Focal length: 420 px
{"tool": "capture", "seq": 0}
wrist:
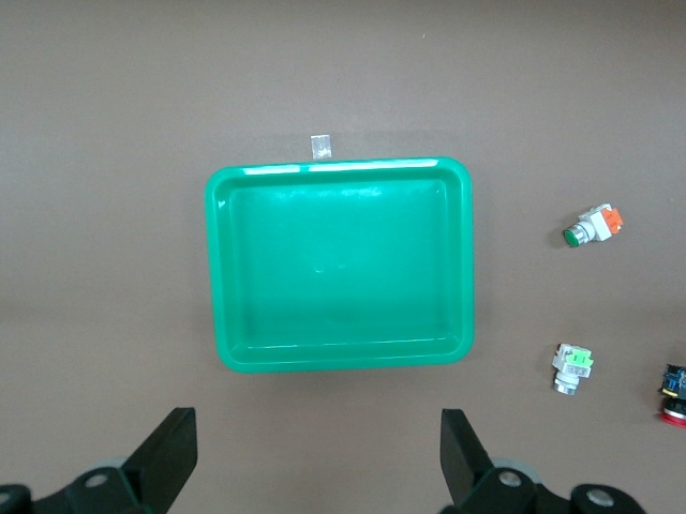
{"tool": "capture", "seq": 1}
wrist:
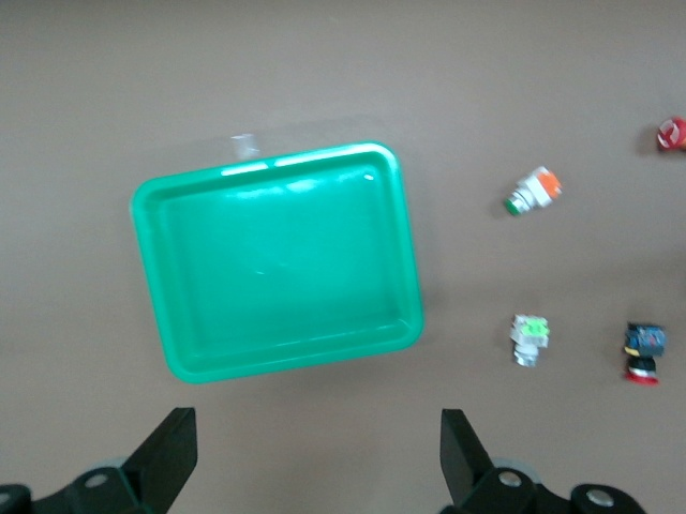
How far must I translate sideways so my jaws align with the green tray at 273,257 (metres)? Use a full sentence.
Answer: The side-to-side move that centers the gripper on the green tray at 273,257 is 0.084 meters left.
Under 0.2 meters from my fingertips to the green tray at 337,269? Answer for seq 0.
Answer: no
